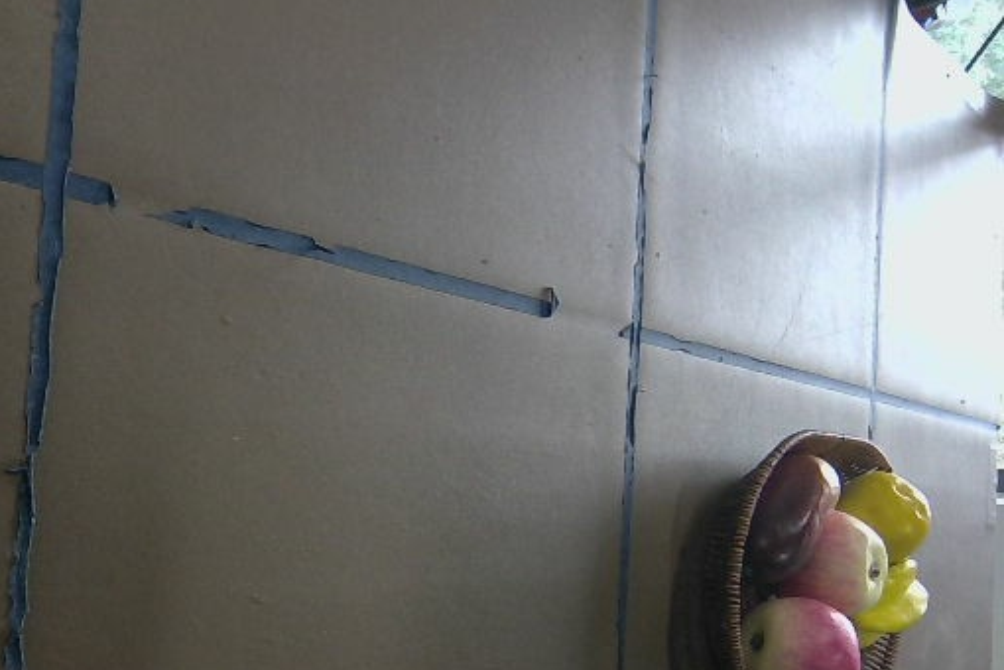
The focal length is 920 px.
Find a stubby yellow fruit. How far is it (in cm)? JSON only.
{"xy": [882, 499], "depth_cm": 73.2}
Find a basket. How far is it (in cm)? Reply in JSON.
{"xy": [731, 594], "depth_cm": 61.4}
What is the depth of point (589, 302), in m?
0.574
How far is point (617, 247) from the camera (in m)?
0.594
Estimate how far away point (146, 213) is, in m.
0.376
